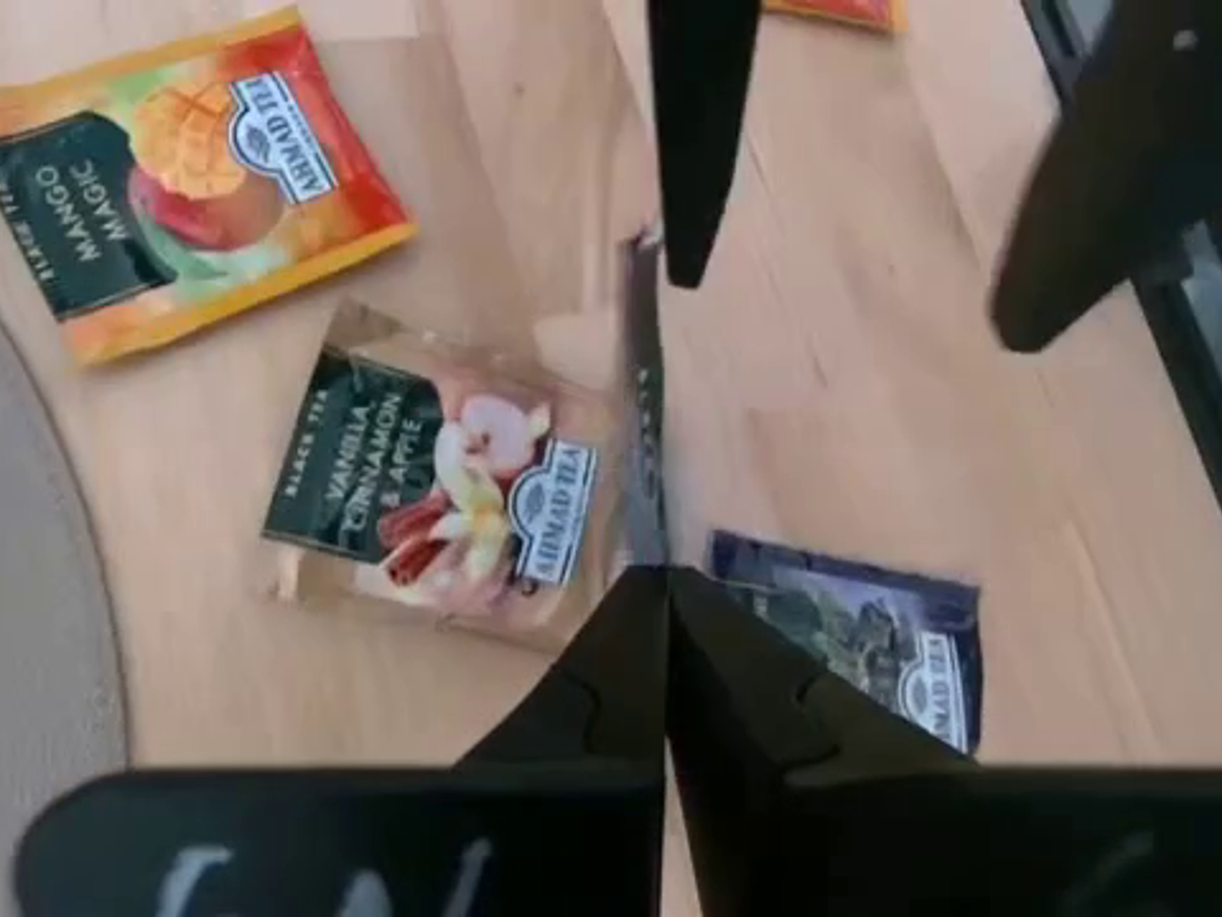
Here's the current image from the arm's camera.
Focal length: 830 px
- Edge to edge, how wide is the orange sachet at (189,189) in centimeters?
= 7.4
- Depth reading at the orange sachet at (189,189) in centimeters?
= 17.8
